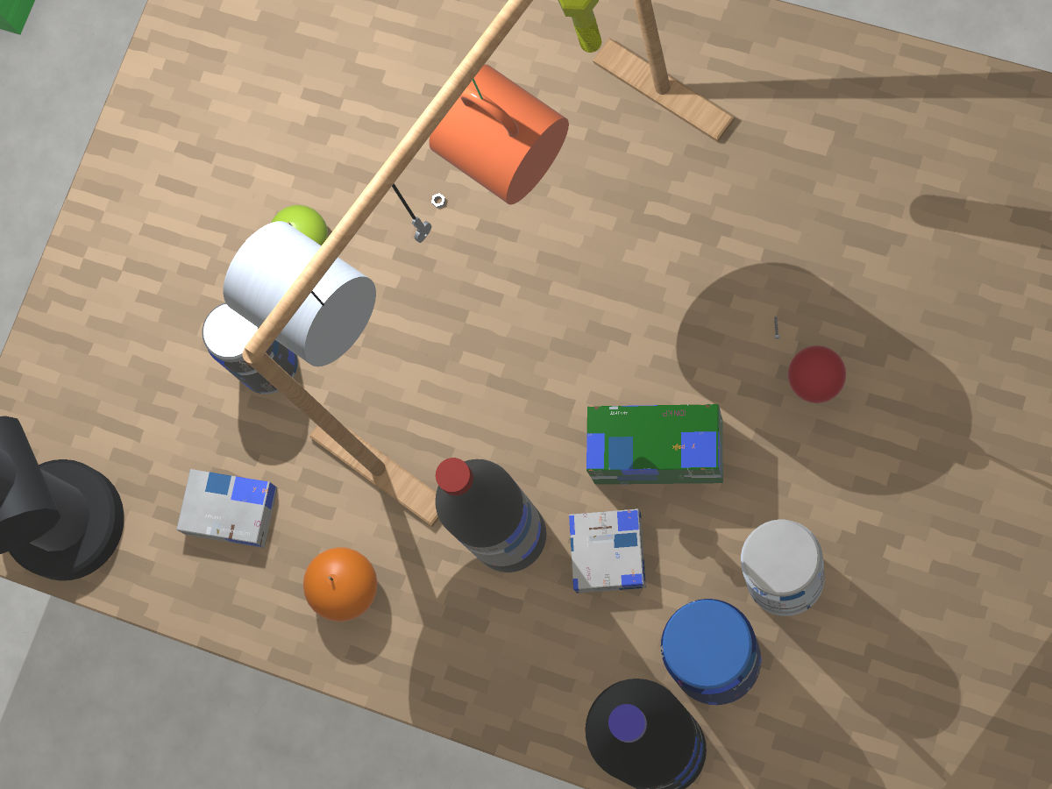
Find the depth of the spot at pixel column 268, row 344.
1.64 m
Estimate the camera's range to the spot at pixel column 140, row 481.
2.12 m
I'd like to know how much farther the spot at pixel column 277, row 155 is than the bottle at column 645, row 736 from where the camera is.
0.49 m
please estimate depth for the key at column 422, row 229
1.78 m
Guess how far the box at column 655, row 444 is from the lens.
1.98 m
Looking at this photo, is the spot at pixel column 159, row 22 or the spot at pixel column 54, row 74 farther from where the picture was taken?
the spot at pixel column 54, row 74
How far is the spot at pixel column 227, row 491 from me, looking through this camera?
2.07 m
